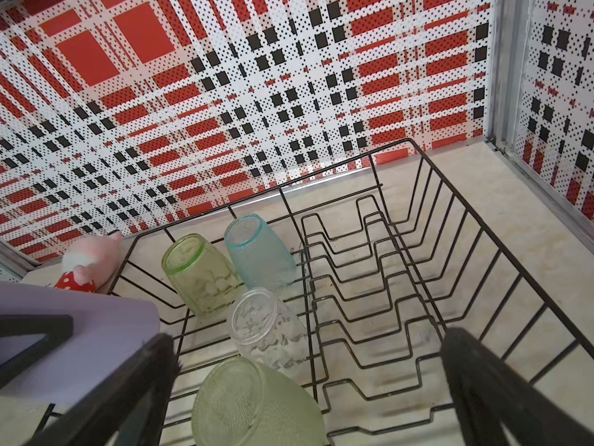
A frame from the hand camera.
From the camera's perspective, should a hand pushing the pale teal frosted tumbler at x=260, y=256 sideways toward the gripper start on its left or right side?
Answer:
left
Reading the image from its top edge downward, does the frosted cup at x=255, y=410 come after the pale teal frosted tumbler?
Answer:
yes
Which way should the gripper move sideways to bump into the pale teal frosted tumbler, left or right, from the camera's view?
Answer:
left
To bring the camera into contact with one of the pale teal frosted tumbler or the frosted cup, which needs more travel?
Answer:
the pale teal frosted tumbler
